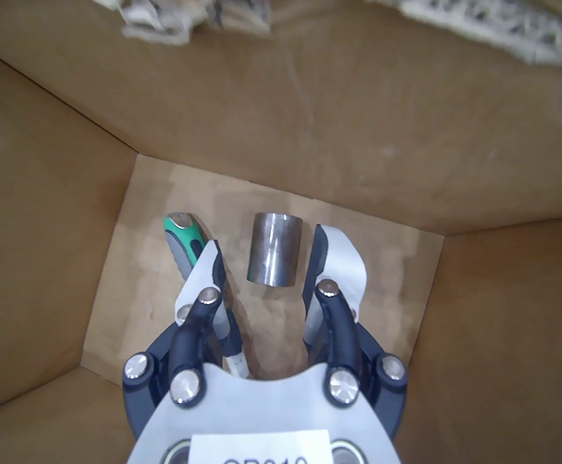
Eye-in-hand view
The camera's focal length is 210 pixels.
measured depth of the box floor at pixel <387, 281>:
7.4 inches
the spot at pixel <162, 218> distance from lens:
8.4 inches
depth order the spot at pixel <100, 215> vs the spot at pixel <62, 229> - farther:
the spot at pixel <100, 215>
distance from camera to the spot at pixel <424, 444>:
5.4 inches
range to the spot at pixel <90, 165>:
6.8 inches
measured depth of the spot at pixel <468, 433>:
4.2 inches
distance from camera to the spot at pixel <83, 302>:
7.9 inches
the spot at pixel <90, 165>–the box floor at pixel <387, 281> distance:
10.8 inches
